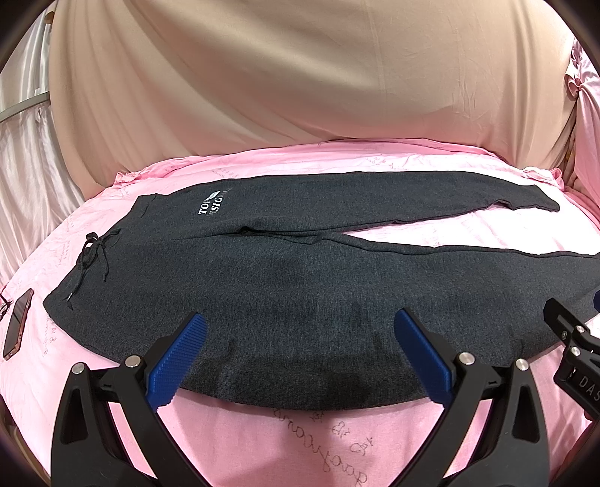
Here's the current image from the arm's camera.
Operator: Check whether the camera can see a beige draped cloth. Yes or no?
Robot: Yes
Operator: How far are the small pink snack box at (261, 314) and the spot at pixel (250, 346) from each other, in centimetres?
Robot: I can't tell, because I don't see any small pink snack box.
